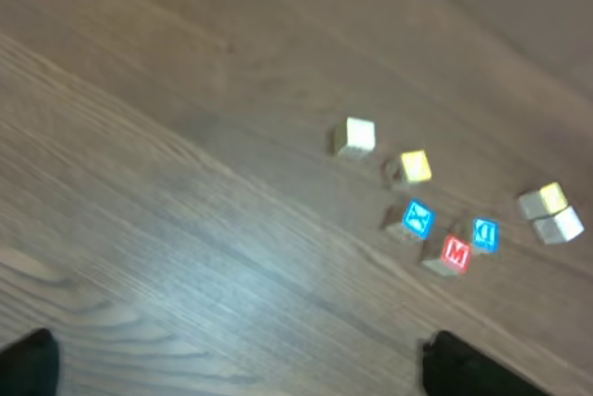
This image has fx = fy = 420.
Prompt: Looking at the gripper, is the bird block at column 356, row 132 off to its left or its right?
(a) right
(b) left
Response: a

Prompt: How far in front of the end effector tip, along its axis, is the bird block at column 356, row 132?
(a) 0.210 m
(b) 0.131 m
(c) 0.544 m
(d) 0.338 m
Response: d

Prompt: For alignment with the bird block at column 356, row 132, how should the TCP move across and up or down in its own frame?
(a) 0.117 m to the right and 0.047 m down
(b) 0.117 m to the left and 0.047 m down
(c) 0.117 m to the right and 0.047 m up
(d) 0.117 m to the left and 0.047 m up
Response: a

